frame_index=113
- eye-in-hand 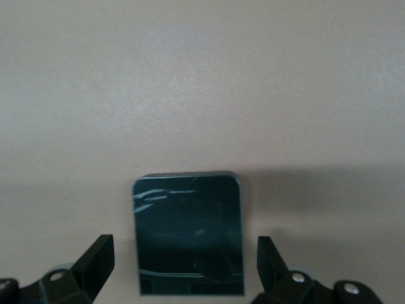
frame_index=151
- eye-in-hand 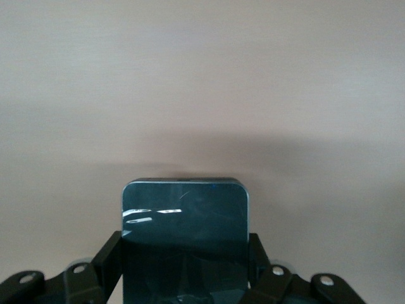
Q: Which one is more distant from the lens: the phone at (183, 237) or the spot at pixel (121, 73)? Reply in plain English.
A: Probably the spot at pixel (121, 73).
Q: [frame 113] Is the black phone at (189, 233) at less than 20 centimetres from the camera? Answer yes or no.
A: yes
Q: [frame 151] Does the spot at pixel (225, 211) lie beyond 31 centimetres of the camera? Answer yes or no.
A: no
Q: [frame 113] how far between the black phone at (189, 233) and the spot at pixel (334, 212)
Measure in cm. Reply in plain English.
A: About 10.0 centimetres apart.
